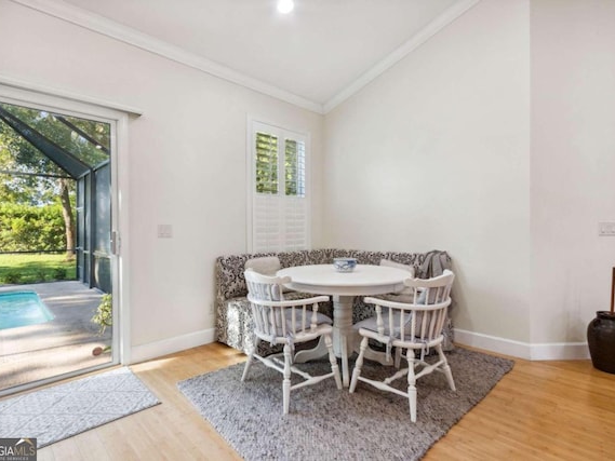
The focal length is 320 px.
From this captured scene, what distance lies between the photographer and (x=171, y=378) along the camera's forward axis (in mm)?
2467

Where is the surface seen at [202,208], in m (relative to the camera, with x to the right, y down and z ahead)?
(-1.02, -0.21, 3.18)

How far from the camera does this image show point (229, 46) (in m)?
3.08

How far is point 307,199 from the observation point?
14.0 feet

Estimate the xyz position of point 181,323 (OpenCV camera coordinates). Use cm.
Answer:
(-117, 86, 303)

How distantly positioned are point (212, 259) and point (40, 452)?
1.84m

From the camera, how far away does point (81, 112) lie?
2.50m

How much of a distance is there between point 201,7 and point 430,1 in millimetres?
2054

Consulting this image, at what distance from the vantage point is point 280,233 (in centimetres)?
390

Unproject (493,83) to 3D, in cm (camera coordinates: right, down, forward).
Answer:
(169, -134, 291)

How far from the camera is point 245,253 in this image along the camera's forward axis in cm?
353

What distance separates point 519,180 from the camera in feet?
9.08

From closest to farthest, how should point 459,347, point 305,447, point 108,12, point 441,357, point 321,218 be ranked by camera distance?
point 305,447 → point 441,357 → point 108,12 → point 459,347 → point 321,218

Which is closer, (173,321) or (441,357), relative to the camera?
(441,357)

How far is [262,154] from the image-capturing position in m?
3.70

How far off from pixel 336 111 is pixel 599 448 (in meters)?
3.99

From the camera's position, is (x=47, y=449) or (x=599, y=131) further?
(x=599, y=131)

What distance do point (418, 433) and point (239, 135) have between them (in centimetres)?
304

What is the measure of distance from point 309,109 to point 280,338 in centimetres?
321

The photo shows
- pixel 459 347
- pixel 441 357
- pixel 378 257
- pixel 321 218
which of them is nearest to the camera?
pixel 441 357

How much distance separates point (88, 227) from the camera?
2.59 meters

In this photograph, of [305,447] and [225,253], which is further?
[225,253]

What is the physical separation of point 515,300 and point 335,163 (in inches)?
102
